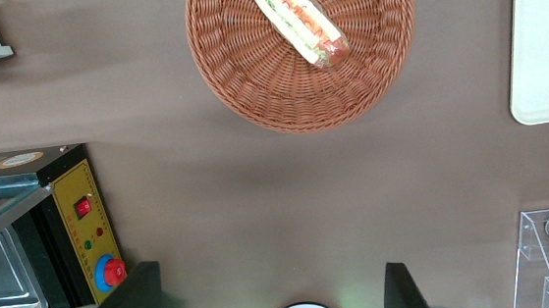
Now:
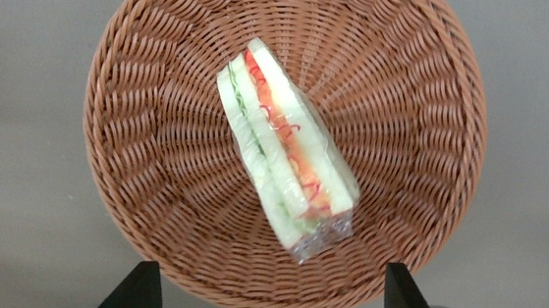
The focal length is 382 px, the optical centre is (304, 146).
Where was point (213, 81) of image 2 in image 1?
[251, 0]
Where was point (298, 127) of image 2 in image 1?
[305, 6]
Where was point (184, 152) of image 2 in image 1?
[243, 50]
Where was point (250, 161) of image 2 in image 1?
[284, 31]
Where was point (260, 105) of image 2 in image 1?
[282, 2]
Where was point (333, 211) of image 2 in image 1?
[331, 40]
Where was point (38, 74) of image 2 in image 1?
[147, 24]
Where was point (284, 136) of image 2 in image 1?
[299, 13]
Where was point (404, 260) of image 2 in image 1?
[383, 79]
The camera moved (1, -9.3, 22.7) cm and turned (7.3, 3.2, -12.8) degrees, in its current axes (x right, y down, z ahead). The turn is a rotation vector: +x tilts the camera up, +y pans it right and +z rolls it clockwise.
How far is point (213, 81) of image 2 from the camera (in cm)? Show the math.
Match in image 1: (251, 0)
Lens distortion: small
With the camera's turn undone = (251, 0) rotated by (-7.3, -3.2, 12.8) degrees = (259, 42)
Disparity in x = 259 - 213 = 46 px
Pixels from centre = 259 - 304 = -45 px
Depth = (focal length * move right - pixels from centre * move ahead) / disparity = (382 * 1 - (-45) * 22.7) / 46 = (382 - (-1021.5)) / 46 = 1403.5 / 46 = 30.5 cm
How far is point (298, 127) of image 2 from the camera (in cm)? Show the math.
Match in image 1: (305, 6)
Lens distortion: small
With the camera's turn undone = (305, 6) rotated by (-7.3, -3.2, 12.8) degrees = (309, 60)
Disparity in y = 60 - 127 = -67 px
Pixels from centre = 60 - 146 = -86 px
Depth = (focal length * move down - pixels from centre * move ahead) / disparity = (382 * (-9.3) - (-86) * 22.7) / (-67) = (-3552.6 - (-1952.2)) / (-67) = -1600.4 / (-67) = 23.9 cm
